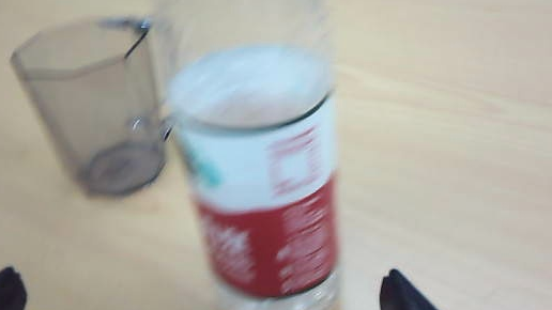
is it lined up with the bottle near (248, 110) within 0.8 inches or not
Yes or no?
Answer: Yes
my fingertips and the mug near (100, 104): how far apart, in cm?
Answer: 20.6 centimetres
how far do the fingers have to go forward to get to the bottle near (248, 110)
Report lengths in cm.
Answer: 7.4 centimetres
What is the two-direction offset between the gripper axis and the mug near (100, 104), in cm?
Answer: Left: 8.2 centimetres / down: 6.9 centimetres
